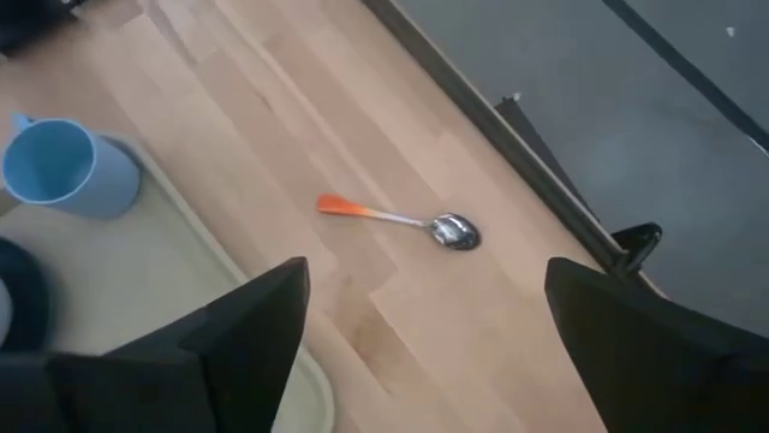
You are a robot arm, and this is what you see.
- How far is it from the fingertips to the spoon? Measure in cm. Format: JSON
- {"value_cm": 35.7}
